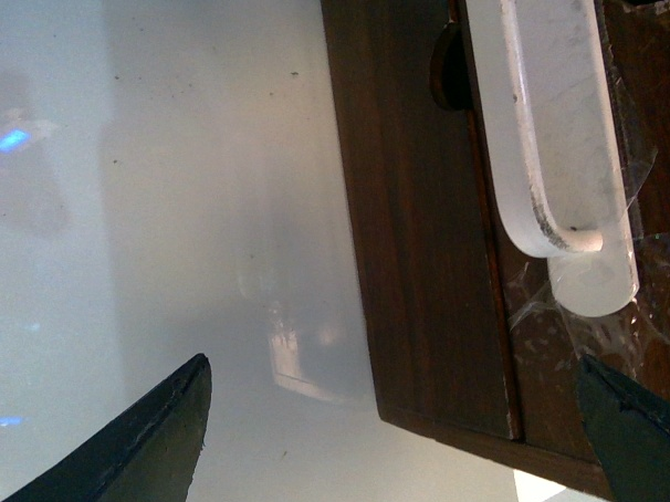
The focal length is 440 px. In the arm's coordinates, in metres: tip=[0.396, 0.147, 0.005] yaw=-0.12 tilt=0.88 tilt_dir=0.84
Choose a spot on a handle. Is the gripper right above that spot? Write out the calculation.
Handle: at (553, 133)
Where the gripper would land: (193, 350)
Error right in the picture ≈ 0.064 m
Error up in the picture ≈ 0.073 m
Picture right, in the arm's axes = (cos(yaw), sin(yaw)) = (cos(-0.12), sin(-0.12)) = (0.993, -0.120)
Picture up, in the arm's axes = (-sin(yaw), cos(yaw)) = (0.120, 0.993)
Move = error right × picture right + error up × picture up = 0.064 × (0.993, -0.120) + 0.073 × (0.120, 0.993) = (0.072, 0.065) m
Goal = tip + move = (0.396, 0.147) + (0.072, 0.065) = (0.468, 0.212) m
Distance to move = √(0.072² + 0.065²) = 0.097 m
Lined up (within 0.02 m)? 0.097 ≥ 0.02, so no
